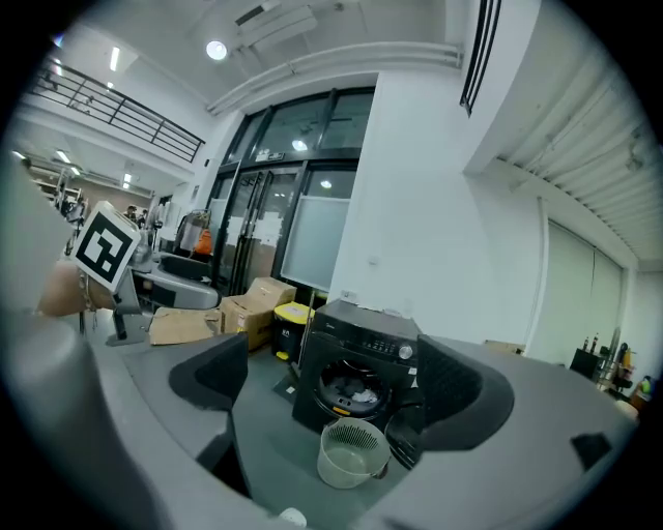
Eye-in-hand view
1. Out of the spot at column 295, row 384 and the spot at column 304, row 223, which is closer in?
the spot at column 295, row 384
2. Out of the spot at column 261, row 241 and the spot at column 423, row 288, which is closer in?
the spot at column 423, row 288
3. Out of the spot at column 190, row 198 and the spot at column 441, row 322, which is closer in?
the spot at column 441, row 322
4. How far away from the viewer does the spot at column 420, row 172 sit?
approx. 1.40 metres
